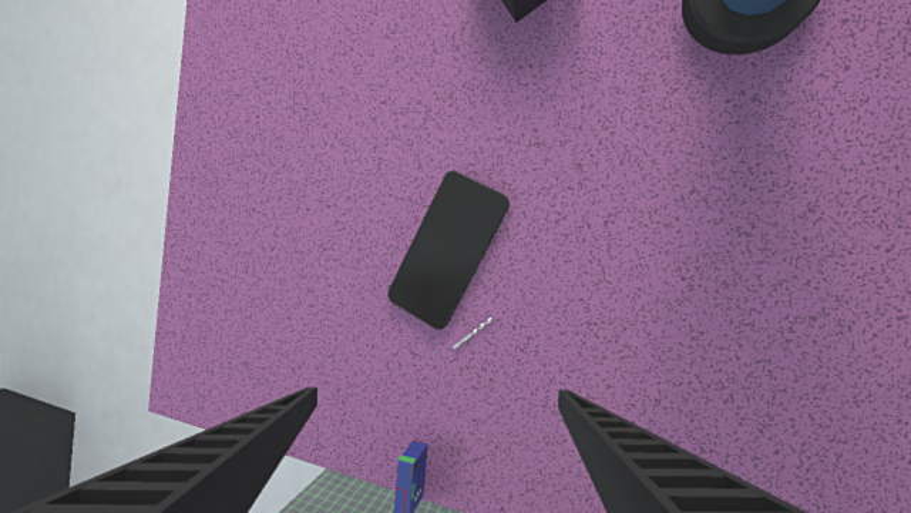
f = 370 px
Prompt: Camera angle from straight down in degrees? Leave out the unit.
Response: 15

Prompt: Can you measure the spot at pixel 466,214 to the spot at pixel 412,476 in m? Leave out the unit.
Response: 0.242

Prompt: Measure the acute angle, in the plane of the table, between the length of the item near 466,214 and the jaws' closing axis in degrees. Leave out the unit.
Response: 63

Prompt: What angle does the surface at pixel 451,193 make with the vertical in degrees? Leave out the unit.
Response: 90

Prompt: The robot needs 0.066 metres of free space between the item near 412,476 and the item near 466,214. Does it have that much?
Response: yes

